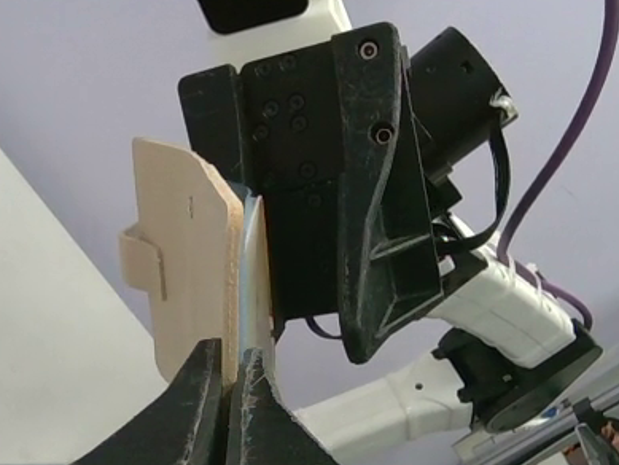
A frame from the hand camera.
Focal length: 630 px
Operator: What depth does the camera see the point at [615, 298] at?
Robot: That's 84 cm.
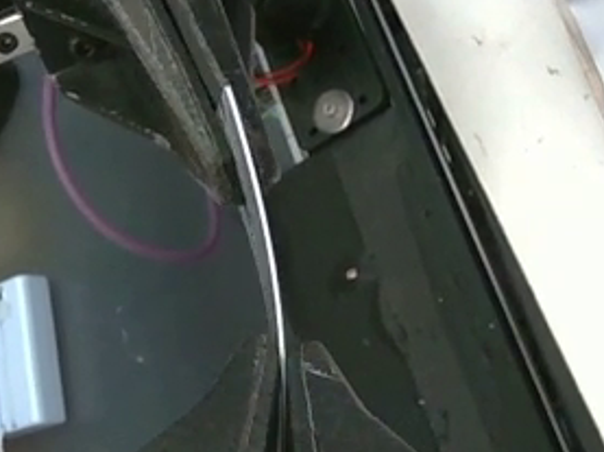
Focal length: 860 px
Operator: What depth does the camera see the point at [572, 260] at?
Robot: That's 46 cm.
